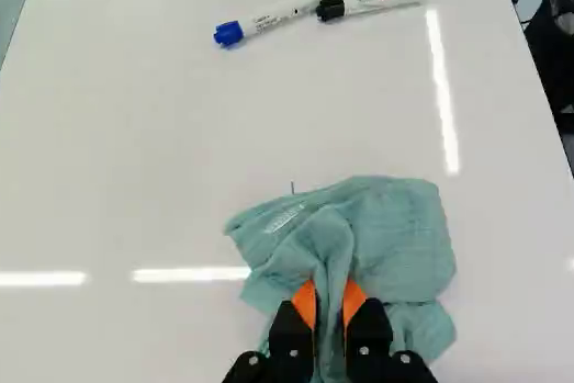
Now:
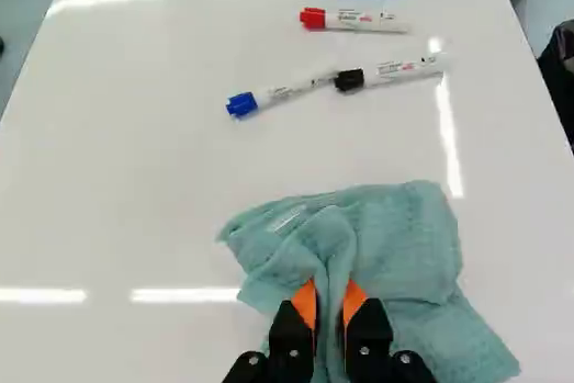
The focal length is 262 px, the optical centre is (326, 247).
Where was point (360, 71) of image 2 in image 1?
[341, 0]
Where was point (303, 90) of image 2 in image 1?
[287, 19]
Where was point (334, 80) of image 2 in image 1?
[316, 9]
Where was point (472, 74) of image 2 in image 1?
[448, 3]
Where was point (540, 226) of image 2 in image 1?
[505, 138]
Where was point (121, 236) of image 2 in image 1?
[121, 155]
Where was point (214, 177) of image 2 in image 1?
[205, 100]
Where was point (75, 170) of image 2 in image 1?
[75, 99]
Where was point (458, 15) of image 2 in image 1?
out of view
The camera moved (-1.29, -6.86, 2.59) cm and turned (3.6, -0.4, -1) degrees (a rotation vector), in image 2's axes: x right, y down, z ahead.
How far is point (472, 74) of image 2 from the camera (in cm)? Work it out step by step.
Match in image 1: (448, 3)
Lens distortion: too large to triangulate
Estimated depth ≈ 28.2 cm
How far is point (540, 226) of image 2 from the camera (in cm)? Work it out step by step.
Match in image 1: (505, 138)
Lens distortion: small
Corrected for the turn = (505, 138) rotated by (-3.6, 0.4, 1) degrees = (505, 159)
Shift in y = 159 - 226 = -67 px
Pixels from centre = 159 - 247 = -88 px
Depth = (focal length × move down - pixels from centre × move ahead) / shift = (262 × (-6.86) - (-88) × 2.59) / (-67) = (-1797.32 - (-227.92)) / (-67) = -1569.4 / (-67) = 23.4 cm
